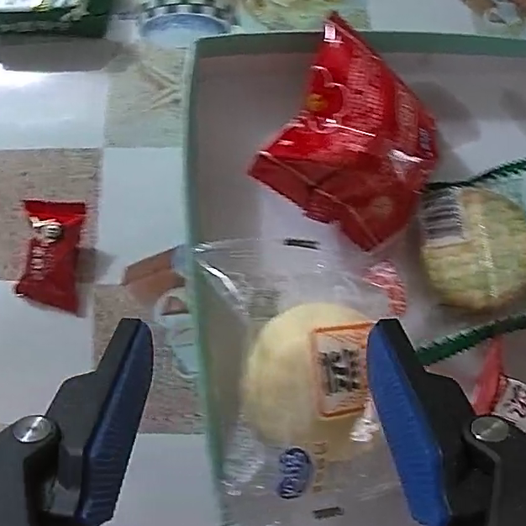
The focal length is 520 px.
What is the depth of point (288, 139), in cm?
19.9
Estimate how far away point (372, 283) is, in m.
0.179
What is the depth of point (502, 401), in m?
0.173
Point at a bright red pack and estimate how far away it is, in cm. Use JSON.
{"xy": [353, 158], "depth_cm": 18.8}
